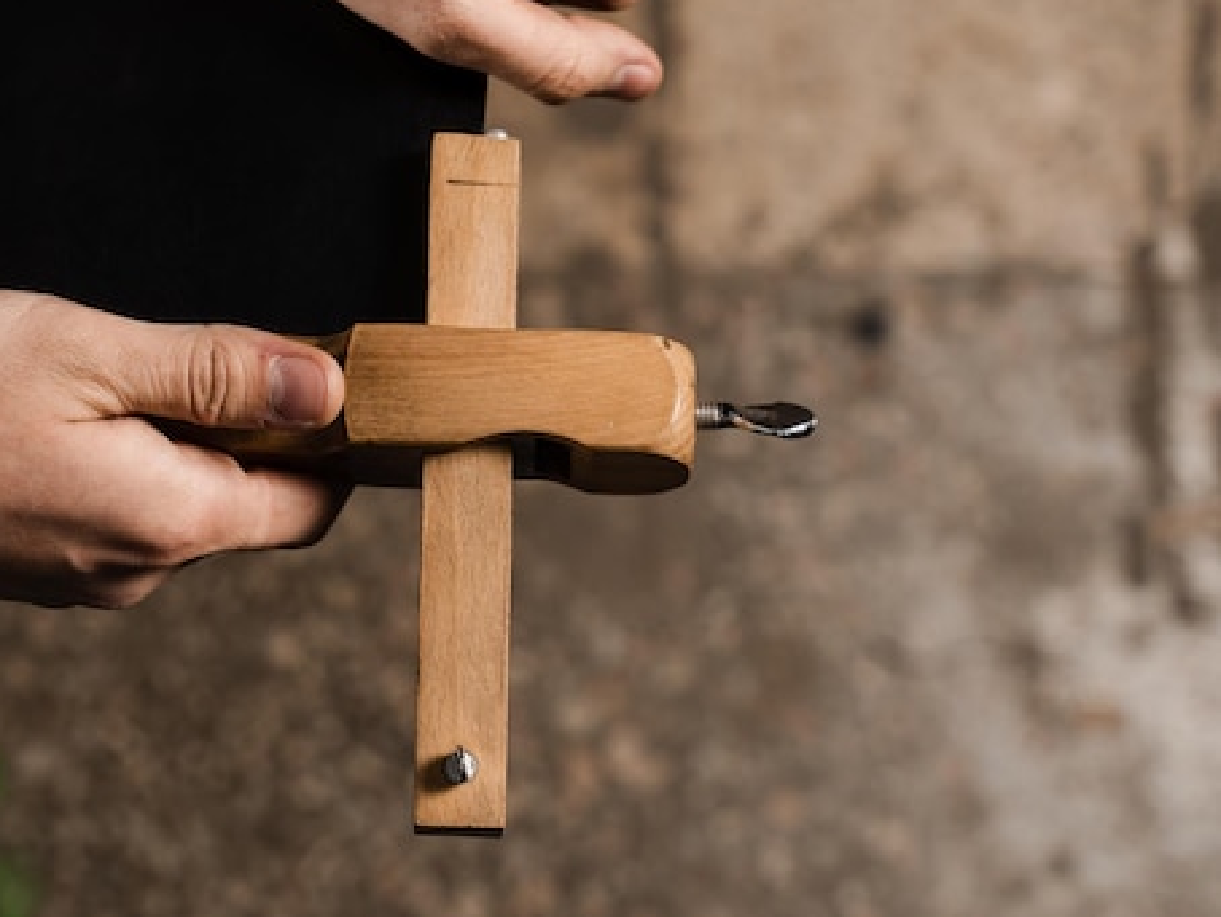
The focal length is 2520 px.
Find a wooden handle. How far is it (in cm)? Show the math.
Pixel: (496, 402)
Endpoints: (173, 428), (689, 402)
Span in pixels = √((689 − 173)² + (428 − 402)²) = 517 px
Physical span ≈ 12.1 cm
Distance = focal length × physical span / span in pixels = 2520 × 12.1 / 517 = 59.0 cm
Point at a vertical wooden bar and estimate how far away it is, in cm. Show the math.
Pixel: (469, 506)
Endpoints: (458, 829), (474, 135)
Span in pixels = √((474 − 458)² + (829 − 135)²) = 694 px
Physical span ≈ 16.6 cm
Distance = focal length × physical span / span in pixels = 2520 × 16.6 / 694 = 60.3 cm
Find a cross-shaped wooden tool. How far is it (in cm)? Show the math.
Pixel: (488, 442)
Endpoints: (450, 829), (515, 141)
Span in pixels = √((515 − 450)² + (829 − 141)²) = 691 px
Physical span ≈ 16.4 cm
Distance = focal length × physical span / span in pixels = 2520 × 16.4 / 691 = 59.8 cm
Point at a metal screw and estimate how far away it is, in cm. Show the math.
Pixel: (757, 418)
Endpoints: (695, 415), (816, 423)
Span in pixels = √((816 − 695)² + (423 − 415)²) = 121 px
Physical span ≈ 3.0 cm
Distance = focal length × physical span / span in pixels = 2520 × 3.0 / 121 = 62.5 cm
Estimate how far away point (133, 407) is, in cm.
60.3
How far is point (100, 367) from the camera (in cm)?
59.5
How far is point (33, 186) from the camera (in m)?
0.648
